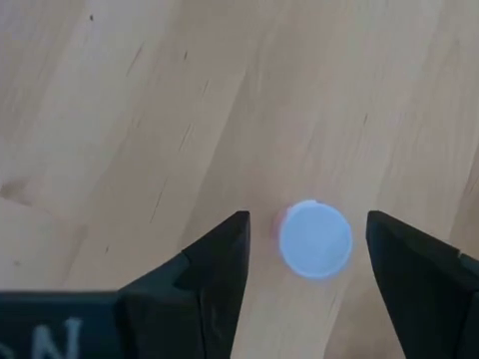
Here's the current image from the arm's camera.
**Gripper-to-cap at (315,239) alignment offset, please. Measure in cm. Use a full sentence.**
For the TCP to aim directly at the cap at (315,239), the required in-plane correction is 0.4 cm to the right and 0.6 cm down.

**Along the approach axis only, how far from the fingertips to the cap at (315,239)? Measure in cm. Use a full sentence.**
The fingertips would draw level with the cap at (315,239) after a forward move of 0.6 cm.

